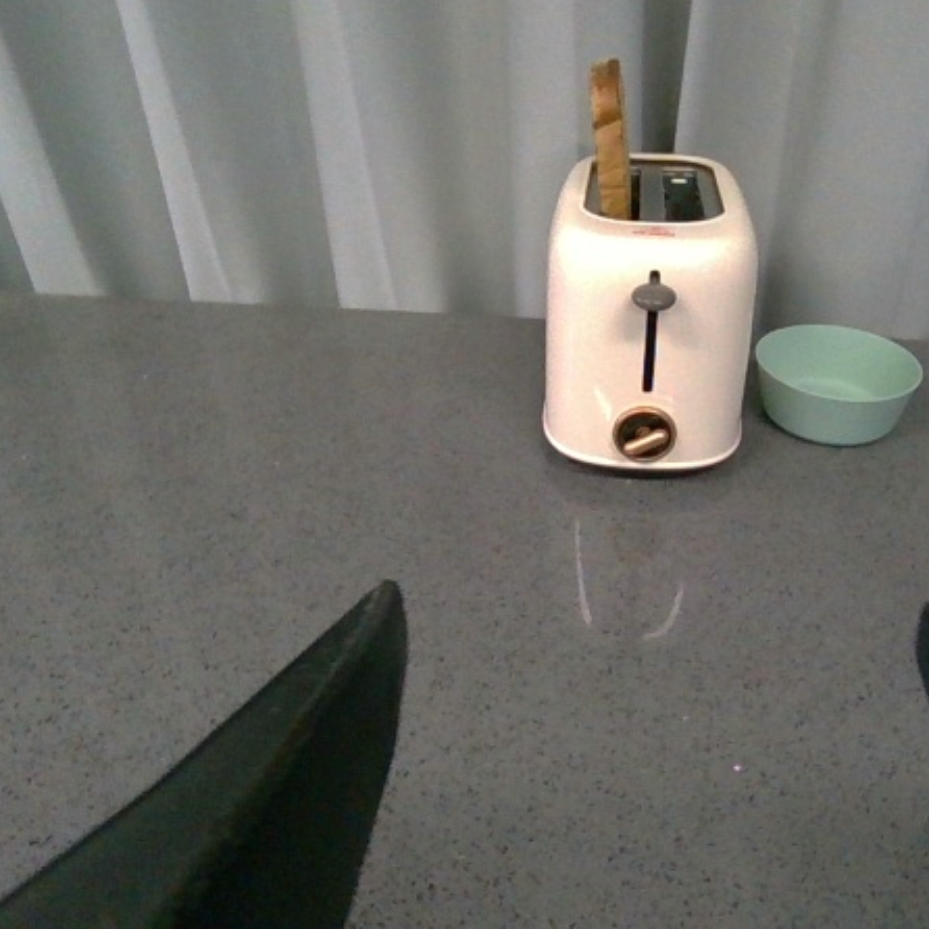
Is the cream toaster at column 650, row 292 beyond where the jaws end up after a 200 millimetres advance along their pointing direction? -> Yes.
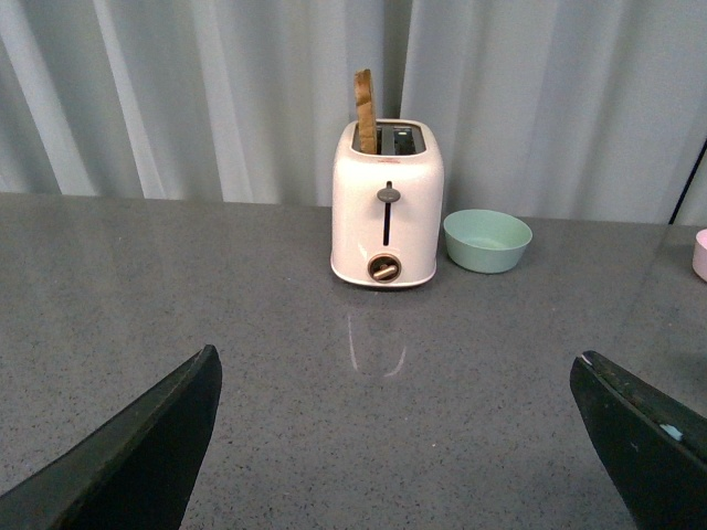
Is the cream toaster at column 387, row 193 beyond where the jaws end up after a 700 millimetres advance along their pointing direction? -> No.
